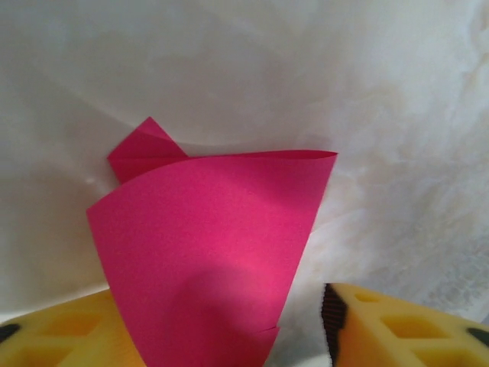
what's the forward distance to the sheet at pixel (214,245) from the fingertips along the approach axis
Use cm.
0.6 cm.
